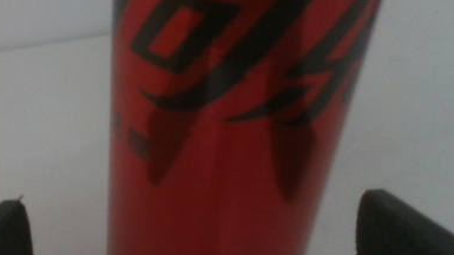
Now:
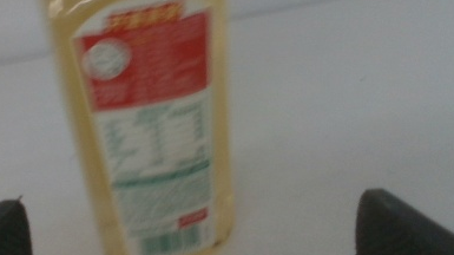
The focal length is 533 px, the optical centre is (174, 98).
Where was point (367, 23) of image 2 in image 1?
out of view
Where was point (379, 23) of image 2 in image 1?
[3, 89]
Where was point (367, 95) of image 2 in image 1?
out of view
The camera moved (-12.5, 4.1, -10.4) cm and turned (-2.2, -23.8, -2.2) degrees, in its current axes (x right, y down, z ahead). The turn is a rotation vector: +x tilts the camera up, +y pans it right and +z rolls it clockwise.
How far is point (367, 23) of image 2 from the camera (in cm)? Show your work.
Match in image 1: out of view, so can't triangulate
Estimated depth ~ 41.7 cm
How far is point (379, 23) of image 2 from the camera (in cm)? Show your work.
Match in image 1: (3, 89)
Lens distortion: small
Without the rotation = (3, 89) rotated by (2.2, 23.8, 2.2) degrees = (231, 67)
Disparity in x = 231 - 379 = -148 px
Pixels from centre = 231 - 174 = 57 px
Depth = (focal length * move right - pixels from centre * move ahead) / disparity = (533 * (-12.5) - 57 * (-10.4)) / (-148) = (-6662.5 - (-592.8)) / (-148) = -6069.7 / (-148) = 41.0 cm
